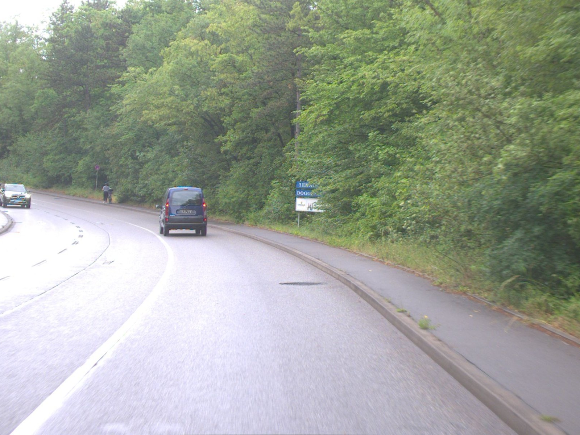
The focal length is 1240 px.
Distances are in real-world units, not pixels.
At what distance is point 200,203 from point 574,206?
3180 centimetres

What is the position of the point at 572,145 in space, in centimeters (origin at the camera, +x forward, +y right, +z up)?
(1542, 349, 88)

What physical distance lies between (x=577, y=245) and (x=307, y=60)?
3684cm

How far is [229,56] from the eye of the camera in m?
57.3

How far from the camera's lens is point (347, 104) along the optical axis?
121 ft

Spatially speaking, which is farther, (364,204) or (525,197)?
(364,204)

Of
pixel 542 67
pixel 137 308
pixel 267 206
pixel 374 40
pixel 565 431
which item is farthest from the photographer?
pixel 267 206

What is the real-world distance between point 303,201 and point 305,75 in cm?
703

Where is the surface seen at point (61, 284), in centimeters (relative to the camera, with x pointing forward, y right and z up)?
(2133, -394, -114)

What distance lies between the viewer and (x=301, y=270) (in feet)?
85.0

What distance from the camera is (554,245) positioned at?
1527 centimetres

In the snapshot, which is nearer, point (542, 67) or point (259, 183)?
point (542, 67)

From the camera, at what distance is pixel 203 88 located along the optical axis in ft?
209

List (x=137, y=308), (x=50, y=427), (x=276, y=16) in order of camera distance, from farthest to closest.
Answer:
1. (x=276, y=16)
2. (x=137, y=308)
3. (x=50, y=427)

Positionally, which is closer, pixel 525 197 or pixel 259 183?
pixel 525 197

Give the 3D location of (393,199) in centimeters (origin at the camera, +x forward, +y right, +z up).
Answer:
(3217, 267, 47)

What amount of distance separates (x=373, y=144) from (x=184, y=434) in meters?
31.7

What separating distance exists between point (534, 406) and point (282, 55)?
43346 mm

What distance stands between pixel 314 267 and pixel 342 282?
15.6 ft

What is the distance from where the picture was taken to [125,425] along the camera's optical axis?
824cm

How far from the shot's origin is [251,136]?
58093 mm

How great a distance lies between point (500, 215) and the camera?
53.5 ft

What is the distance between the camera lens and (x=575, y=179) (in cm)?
1454
